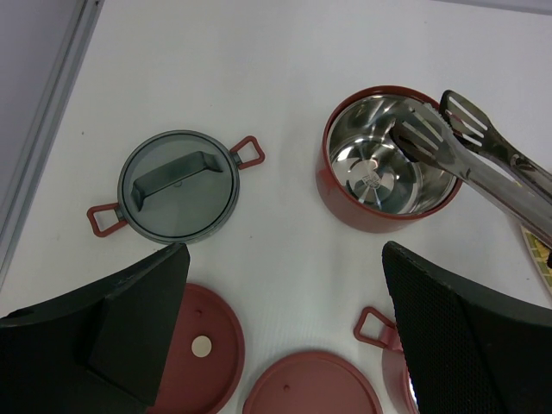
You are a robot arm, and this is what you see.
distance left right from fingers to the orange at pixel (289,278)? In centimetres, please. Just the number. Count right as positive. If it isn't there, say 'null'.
null
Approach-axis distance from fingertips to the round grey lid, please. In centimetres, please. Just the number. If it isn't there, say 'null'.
19.4
